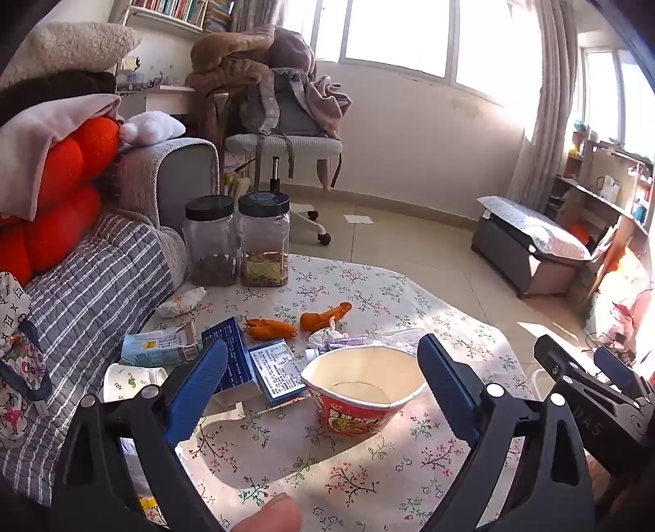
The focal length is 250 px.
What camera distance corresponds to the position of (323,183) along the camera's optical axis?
1359 mm

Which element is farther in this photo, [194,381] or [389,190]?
[389,190]

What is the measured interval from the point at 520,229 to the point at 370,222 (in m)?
0.924

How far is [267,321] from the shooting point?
381 mm

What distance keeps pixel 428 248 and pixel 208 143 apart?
1253 mm

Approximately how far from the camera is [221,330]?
12.30 inches

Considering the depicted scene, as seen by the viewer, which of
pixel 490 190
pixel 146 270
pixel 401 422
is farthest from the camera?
pixel 490 190

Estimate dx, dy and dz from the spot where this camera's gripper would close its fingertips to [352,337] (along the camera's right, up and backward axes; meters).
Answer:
(0.047, -0.071, -0.264)

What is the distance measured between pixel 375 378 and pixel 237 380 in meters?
0.173

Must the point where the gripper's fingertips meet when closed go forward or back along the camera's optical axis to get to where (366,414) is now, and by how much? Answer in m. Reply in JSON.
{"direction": "forward", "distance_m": 0.083}

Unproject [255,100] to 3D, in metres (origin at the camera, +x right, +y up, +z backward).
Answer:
(-0.303, 0.772, -0.921)

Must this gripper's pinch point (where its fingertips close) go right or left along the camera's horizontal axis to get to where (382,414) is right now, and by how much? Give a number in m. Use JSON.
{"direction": "right", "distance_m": 0.058}

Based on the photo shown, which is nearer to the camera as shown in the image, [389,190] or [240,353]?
[240,353]

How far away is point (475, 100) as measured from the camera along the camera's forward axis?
1267mm

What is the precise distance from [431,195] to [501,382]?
1706mm

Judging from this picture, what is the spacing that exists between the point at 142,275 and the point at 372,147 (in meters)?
1.703

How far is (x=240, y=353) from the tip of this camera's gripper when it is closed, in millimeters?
186

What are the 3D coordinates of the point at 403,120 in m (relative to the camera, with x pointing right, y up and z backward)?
(0.569, 1.062, -1.482)

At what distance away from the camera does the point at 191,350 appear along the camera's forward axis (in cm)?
30.0

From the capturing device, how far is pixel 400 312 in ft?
1.495

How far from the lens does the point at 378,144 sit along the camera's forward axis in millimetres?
1615

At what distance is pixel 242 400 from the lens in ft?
0.868

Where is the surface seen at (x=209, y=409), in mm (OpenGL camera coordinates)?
(-141, -171, -256)

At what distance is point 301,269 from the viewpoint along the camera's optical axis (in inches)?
21.51

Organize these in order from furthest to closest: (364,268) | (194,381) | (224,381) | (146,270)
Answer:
(364,268) > (146,270) > (224,381) > (194,381)

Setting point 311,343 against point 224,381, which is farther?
point 311,343

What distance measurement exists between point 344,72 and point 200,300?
1.766 m
